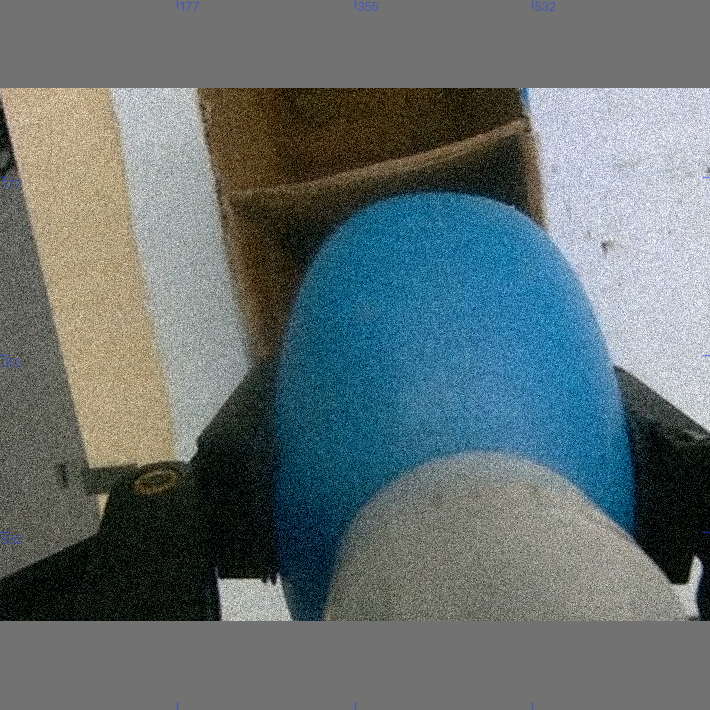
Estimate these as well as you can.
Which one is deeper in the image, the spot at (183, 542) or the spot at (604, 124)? Of the pair the spot at (604, 124) and the spot at (183, 542), the one farther out is the spot at (604, 124).
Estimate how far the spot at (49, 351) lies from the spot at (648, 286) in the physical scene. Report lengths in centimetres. The actual distance between the spot at (648, 286) and the spot at (49, 351) is close to 119.1 cm.
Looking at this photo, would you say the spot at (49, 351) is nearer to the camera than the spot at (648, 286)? nope
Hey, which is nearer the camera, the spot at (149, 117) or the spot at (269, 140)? From the camera's viewpoint, the closer of the spot at (149, 117) and the spot at (269, 140) is the spot at (269, 140).
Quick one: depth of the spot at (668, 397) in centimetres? The spot at (668, 397) has a depth from the camera of 29.9 cm.
